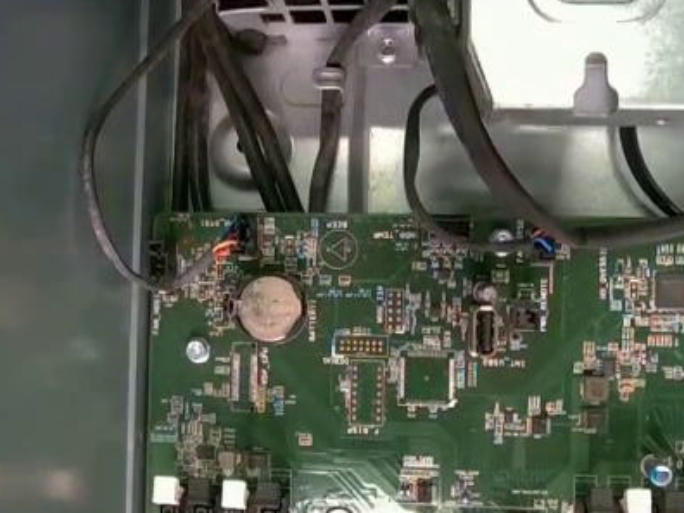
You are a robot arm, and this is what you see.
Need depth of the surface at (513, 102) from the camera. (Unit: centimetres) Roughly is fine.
13 centimetres
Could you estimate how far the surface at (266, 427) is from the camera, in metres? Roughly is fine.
0.21 metres
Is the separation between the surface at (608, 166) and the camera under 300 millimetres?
yes
